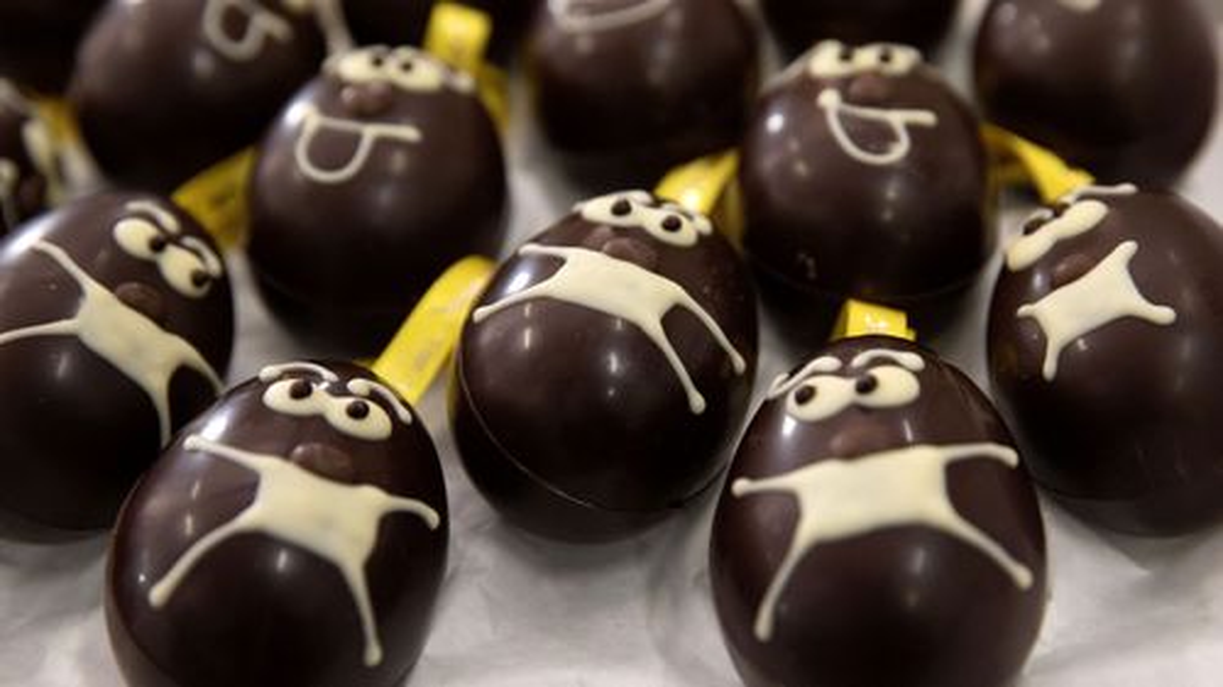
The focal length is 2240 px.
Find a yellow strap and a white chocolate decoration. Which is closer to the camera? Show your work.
Yellow strap: pixel (434, 328), depth ≈ 47.2 cm
White chocolate decoration: pixel (876, 507), depth ≈ 39.1 cm
Compare the depths: 39.1 < 47.2
Answer: white chocolate decoration
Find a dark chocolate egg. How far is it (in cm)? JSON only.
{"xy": [605, 370], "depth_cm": 42.8}
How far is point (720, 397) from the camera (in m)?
0.439
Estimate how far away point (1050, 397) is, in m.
0.434
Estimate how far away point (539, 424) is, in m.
0.429
